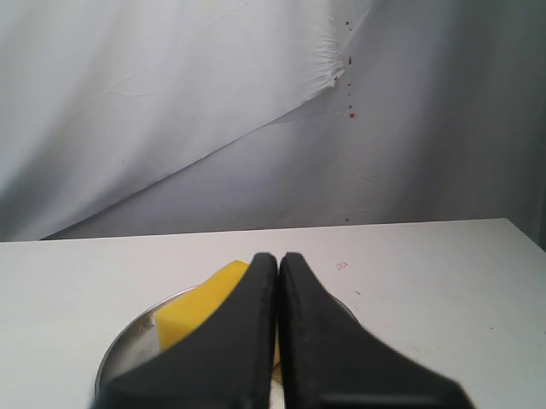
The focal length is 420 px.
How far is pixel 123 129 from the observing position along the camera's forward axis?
34.71 inches

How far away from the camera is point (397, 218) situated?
0.94m

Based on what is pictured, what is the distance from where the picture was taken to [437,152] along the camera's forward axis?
2.882 ft

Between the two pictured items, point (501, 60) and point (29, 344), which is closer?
point (29, 344)

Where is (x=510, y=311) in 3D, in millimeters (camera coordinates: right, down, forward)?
(270, 141, 480)

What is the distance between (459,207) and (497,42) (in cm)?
34.1

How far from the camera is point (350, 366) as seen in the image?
0.07 meters

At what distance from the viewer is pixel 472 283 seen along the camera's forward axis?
0.54 metres

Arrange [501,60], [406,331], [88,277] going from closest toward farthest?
[406,331]
[88,277]
[501,60]

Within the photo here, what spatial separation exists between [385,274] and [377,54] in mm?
449

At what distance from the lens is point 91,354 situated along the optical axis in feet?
1.50

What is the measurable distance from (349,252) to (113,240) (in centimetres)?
40.4

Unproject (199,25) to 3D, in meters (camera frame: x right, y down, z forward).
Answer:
(-0.138, -0.305, 0.800)

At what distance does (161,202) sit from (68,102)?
10.98 inches

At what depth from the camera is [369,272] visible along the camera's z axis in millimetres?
578

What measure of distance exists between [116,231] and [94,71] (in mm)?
368

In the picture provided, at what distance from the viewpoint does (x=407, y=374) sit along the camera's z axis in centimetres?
6.2

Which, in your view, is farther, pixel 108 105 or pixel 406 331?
pixel 108 105

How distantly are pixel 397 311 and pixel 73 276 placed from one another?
45.7cm

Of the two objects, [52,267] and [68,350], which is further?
[52,267]

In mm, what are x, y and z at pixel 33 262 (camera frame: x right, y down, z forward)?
(-378, 120, 674)

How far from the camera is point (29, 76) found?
84.3cm

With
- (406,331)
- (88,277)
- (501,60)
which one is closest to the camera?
(406,331)
